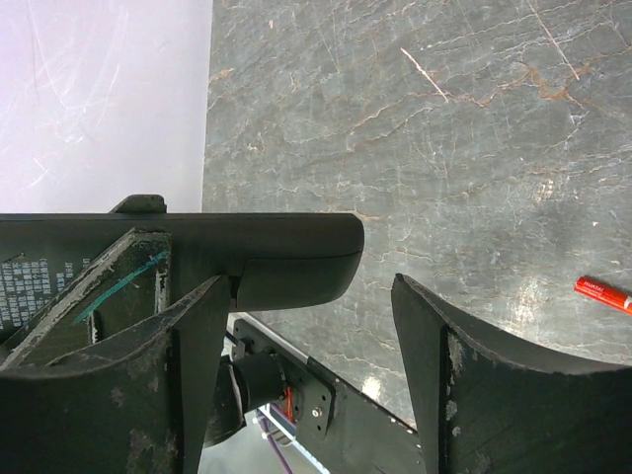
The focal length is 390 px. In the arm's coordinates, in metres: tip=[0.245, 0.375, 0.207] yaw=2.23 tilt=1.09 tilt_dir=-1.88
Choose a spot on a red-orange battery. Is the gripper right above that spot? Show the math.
Red-orange battery: at (599, 291)
Going straight down, the gripper lands at: (507, 248)
Error right in the image ≈ 0.058 m
Error up in the image ≈ -0.023 m
Image right, in the arm's axes = (cos(yaw), sin(yaw)) = (cos(2.23), sin(2.23)) = (-0.612, 0.790)
Image up, in the arm's axes = (-sin(yaw), cos(yaw)) = (-0.790, -0.612)
Move = error right × image right + error up × image up = 0.058 × (-0.612, 0.790) + (-0.023) × (-0.790, -0.612) = (-0.017, 0.060) m
Target = tip + move = (0.245, 0.375) + (-0.017, 0.060) = (0.228, 0.435) m
Length of the move = √((-0.017)² + 0.060²) = 0.062 m
Lined up (within 0.02 m)? 0.062 ≥ 0.02, so no
